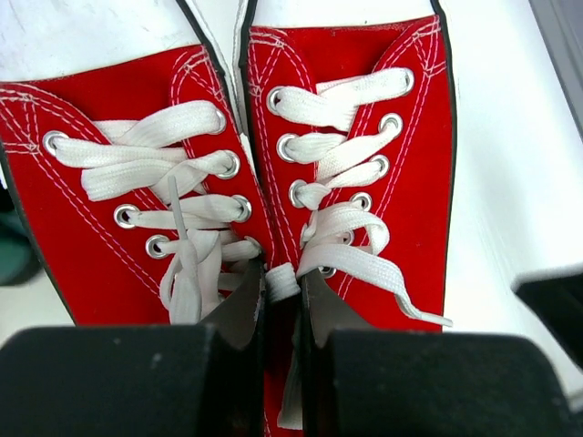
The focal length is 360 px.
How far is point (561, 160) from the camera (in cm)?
46.8
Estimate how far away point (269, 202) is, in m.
0.12
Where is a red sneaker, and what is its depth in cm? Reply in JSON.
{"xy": [116, 106], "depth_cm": 12.7}
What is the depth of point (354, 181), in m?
0.14
